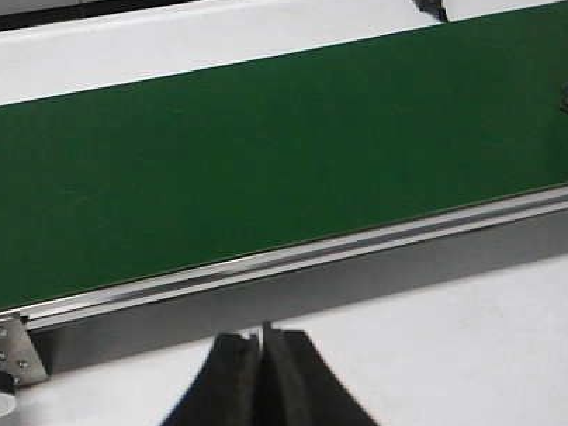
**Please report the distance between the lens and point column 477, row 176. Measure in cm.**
38.1 cm

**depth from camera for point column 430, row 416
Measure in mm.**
369 mm

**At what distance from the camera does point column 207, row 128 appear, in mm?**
405 mm

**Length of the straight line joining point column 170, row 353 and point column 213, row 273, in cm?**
7.2 cm

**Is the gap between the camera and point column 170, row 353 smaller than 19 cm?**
no

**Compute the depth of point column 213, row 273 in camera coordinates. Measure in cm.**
34.7 cm

